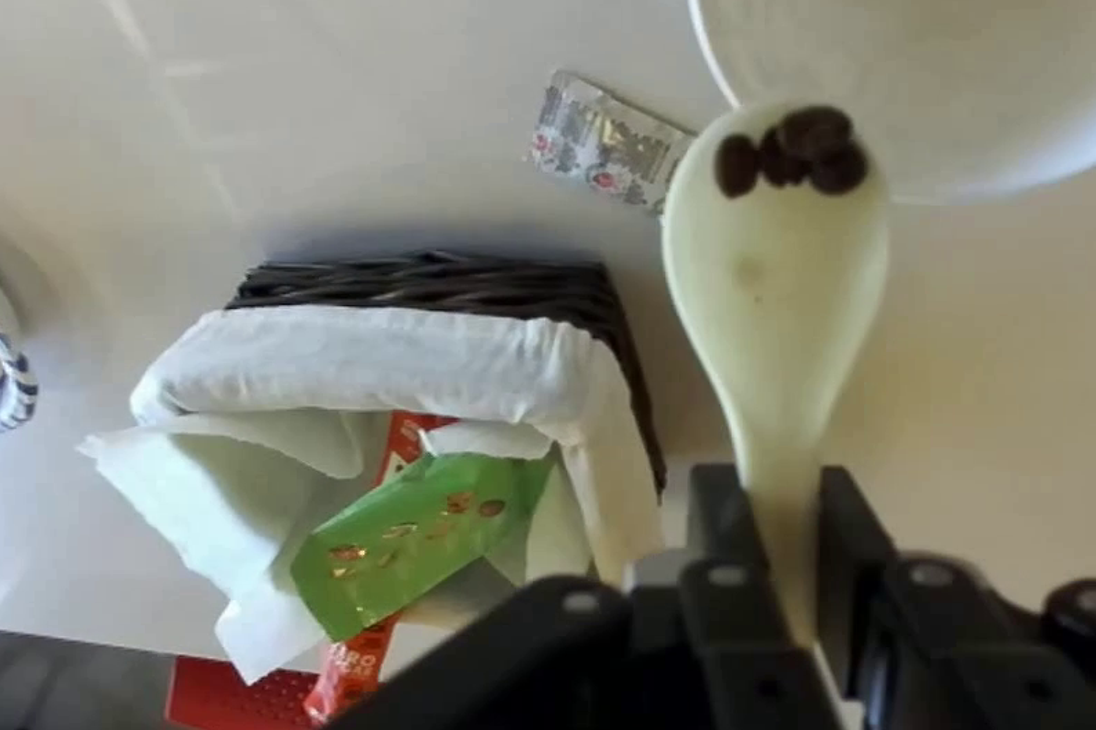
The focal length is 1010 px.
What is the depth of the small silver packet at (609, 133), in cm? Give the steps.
Real span ≈ 3.2 cm
Edge pixels: (587, 184), (626, 98)
Span in pixels = √((626 − 587)² + (184 − 98)²) = 94 px
Distance = focal length × real span ÷ span in pixels = 1010 × 3.2 ÷ 94 = 34.4 cm
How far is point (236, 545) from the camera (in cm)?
39.3
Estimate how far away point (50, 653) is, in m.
3.115
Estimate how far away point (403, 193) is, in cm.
37.3
